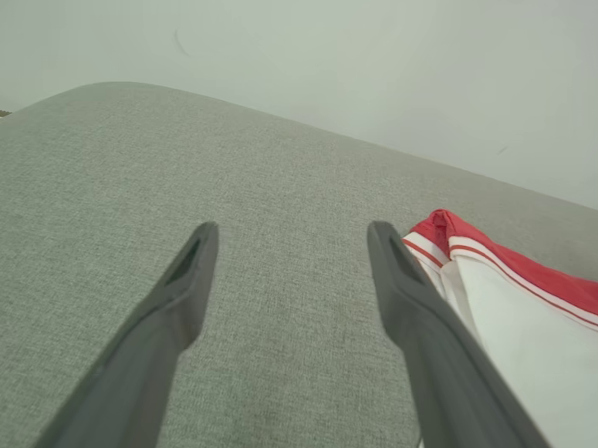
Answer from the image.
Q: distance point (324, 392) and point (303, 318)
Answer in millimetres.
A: 39 mm.
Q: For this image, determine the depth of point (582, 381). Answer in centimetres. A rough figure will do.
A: 20 cm.
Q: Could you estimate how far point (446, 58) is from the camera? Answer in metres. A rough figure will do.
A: 0.55 m.
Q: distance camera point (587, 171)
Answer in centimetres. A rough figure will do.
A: 63 cm.
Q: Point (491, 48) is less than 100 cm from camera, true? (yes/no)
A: Yes.
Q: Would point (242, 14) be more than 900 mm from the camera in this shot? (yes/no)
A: No.
